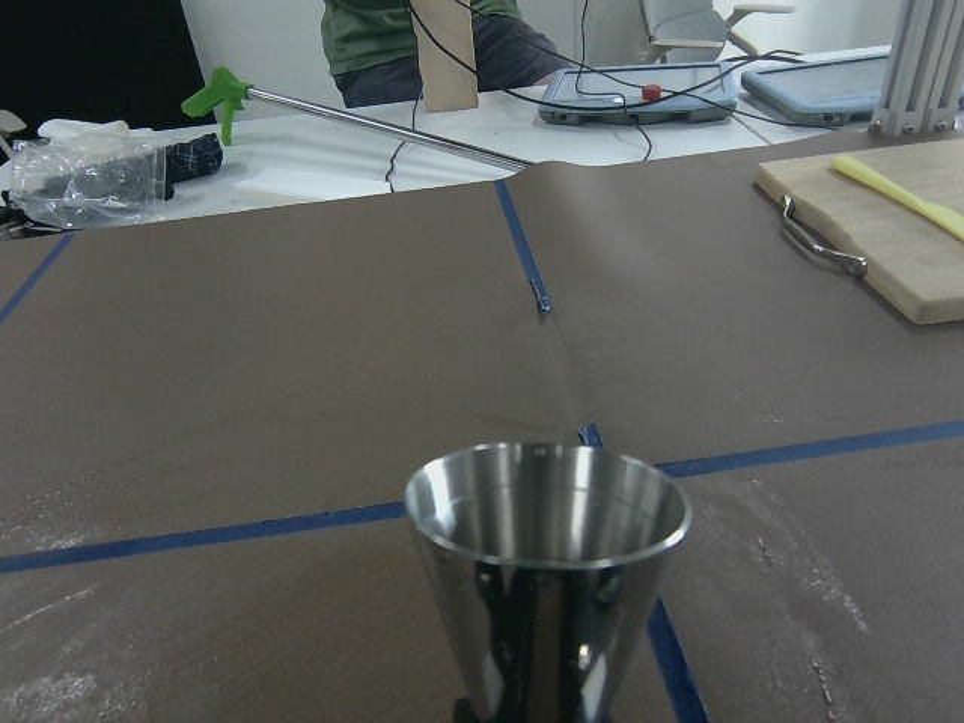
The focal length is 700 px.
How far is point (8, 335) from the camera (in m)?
0.51
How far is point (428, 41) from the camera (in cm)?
113.9
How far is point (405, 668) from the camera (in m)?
0.27
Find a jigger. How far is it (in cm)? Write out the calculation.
Pixel: (567, 624)
Edge pixels: (430, 582), (658, 582)
Span in the image = 658 − 430 = 228 px
Real span ≈ 6.1 cm
Depth = focal length × real span ÷ span in the image = 700 × 6.1 ÷ 228 = 18.7 cm
